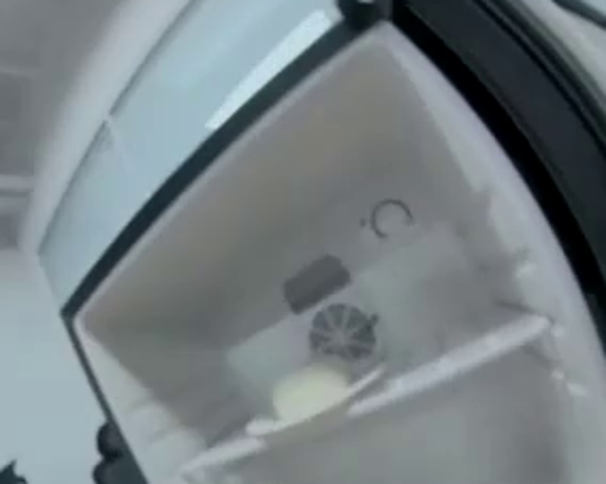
Using depth, how far is the plate at (x=321, y=416) from pixel (x=293, y=374)? No need to be exact.
0.20 m
distance camera the plate at (x=321, y=416)
No need to be exact.
0.20 m
Pixel (x=479, y=276) — depth? No need to be exact.
0.33 m
